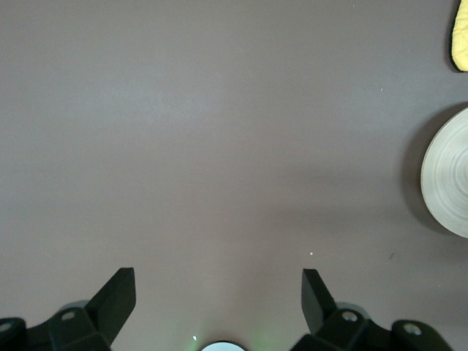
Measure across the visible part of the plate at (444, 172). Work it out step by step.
Real size ≈ 21.9 cm
Opposite edges: (444, 124), (444, 227)
Size in the image = 227 − 124 = 103 px
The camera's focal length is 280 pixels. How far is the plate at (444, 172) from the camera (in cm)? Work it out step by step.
Depth = focal length × real size ÷ size in the image = 280 × 21.9 ÷ 103 = 59.5 cm
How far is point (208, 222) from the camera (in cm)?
66.1
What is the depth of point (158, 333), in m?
0.71
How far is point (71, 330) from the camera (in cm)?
9.6
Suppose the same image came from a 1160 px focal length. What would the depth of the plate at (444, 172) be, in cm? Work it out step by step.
Depth = focal length × real size ÷ size in the image = 1160 × 21.9 ÷ 103 = 246.6 cm
